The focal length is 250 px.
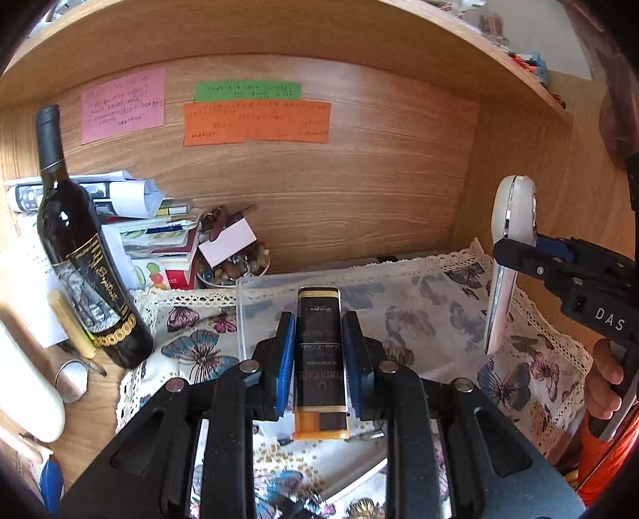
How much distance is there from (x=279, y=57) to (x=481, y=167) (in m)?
0.410

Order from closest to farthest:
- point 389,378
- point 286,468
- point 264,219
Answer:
point 389,378 → point 286,468 → point 264,219

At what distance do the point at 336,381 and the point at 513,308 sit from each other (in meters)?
0.422

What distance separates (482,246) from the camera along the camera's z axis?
418 millimetres

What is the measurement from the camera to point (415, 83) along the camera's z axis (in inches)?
12.01

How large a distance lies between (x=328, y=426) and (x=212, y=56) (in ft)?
1.241

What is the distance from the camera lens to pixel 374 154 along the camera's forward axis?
36.4cm

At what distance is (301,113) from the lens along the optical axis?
0.298m

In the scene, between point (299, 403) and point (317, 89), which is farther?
point (317, 89)

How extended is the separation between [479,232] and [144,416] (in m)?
0.540

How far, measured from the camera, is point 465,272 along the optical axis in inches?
16.42

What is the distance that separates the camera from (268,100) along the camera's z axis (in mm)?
275

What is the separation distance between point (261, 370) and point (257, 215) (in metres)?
0.317

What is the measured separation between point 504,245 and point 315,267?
34.4 cm

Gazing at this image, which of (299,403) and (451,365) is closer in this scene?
(299,403)

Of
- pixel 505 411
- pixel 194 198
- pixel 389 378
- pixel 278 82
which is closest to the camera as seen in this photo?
pixel 389 378

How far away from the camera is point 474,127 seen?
1.224 ft

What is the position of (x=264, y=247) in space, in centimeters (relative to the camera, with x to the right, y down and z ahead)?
(-7.9, -1.8, 34.9)

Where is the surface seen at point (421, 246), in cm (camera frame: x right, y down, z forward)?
(22.2, -2.7, 50.5)

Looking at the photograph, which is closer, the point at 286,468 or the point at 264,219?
the point at 286,468

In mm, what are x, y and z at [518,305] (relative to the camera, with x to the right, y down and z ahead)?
(359, 84, 333)

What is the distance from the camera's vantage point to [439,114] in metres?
0.346

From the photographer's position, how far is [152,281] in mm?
244
